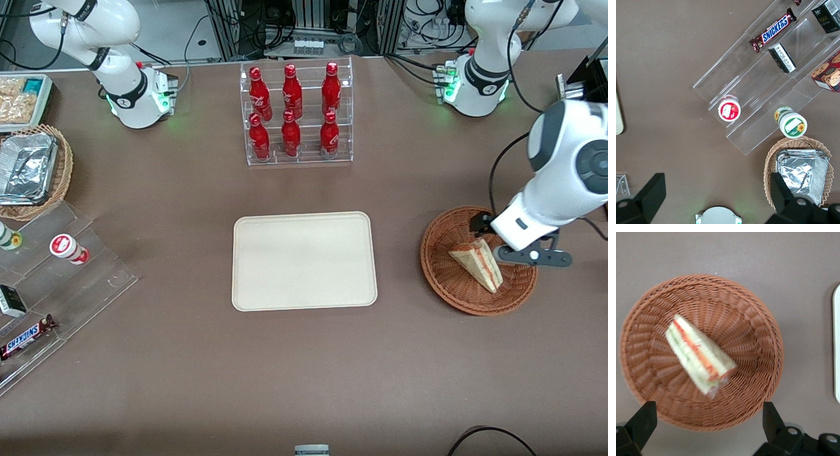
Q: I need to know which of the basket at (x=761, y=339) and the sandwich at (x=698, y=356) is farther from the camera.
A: The basket is deeper.
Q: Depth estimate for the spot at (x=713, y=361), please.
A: The depth is 256 mm.
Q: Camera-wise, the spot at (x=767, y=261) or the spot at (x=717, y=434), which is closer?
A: The spot at (x=767, y=261), by the look of it.
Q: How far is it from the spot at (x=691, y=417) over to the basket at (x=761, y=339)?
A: roughly 211 mm
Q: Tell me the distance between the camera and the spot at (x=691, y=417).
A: The camera is 366 mm from the spot at (x=691, y=417).
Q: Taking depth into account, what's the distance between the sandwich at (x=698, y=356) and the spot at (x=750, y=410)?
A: 157 mm
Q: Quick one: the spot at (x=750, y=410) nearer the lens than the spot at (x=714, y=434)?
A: Yes.
